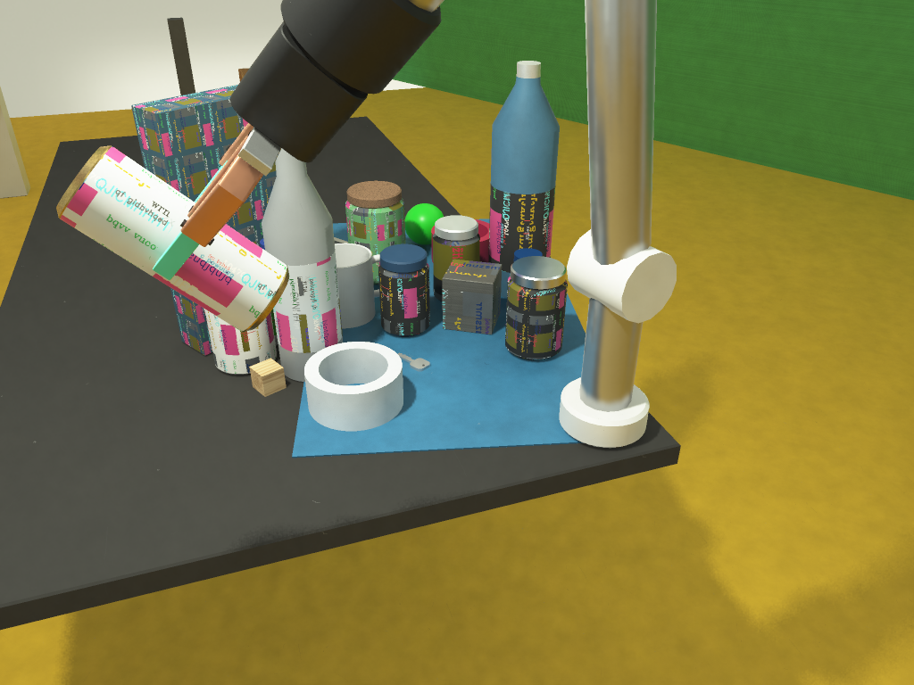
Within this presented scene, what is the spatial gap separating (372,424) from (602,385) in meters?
0.245

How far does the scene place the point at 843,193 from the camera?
11.633 ft

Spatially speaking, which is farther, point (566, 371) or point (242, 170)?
point (566, 371)

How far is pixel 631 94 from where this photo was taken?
0.598 m

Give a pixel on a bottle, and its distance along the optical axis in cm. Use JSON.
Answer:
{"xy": [522, 171], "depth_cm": 97.0}

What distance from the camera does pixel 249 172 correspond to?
0.387 metres

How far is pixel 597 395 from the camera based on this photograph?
77.0 cm

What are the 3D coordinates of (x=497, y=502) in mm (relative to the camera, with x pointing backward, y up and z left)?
(-741, -158, -40)

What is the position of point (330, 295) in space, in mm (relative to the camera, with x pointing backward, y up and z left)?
(-846, 53, 142)

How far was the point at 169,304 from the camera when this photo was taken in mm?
1052

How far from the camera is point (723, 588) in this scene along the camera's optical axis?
152.9 cm

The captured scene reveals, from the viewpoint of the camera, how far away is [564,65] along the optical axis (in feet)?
14.877

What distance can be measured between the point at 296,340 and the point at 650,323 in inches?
71.18

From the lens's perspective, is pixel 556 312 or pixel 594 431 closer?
pixel 594 431

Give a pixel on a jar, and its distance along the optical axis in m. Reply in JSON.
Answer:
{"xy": [535, 308], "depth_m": 0.881}

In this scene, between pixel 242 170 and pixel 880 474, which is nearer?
pixel 242 170

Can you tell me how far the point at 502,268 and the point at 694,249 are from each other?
2.139 metres

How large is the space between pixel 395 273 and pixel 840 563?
1.233 m

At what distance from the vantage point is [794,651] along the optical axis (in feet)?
4.600
